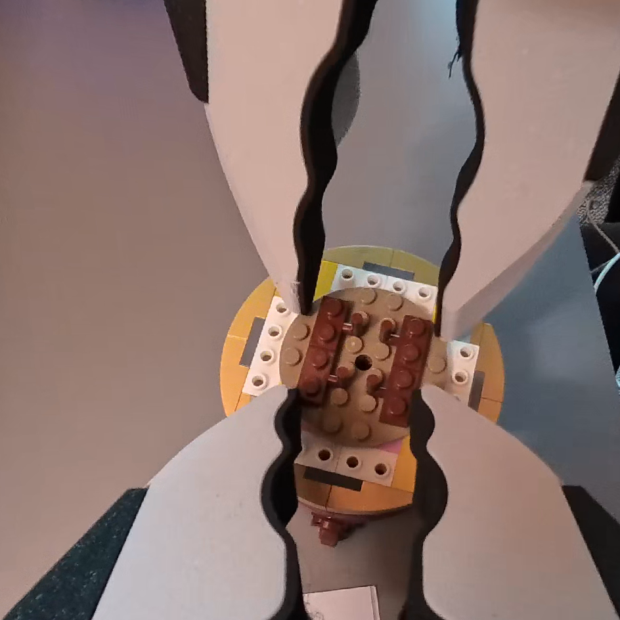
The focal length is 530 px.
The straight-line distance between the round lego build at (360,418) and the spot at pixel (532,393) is 106 mm.
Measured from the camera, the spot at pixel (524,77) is 103 mm away.
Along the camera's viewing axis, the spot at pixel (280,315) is 164 mm out.
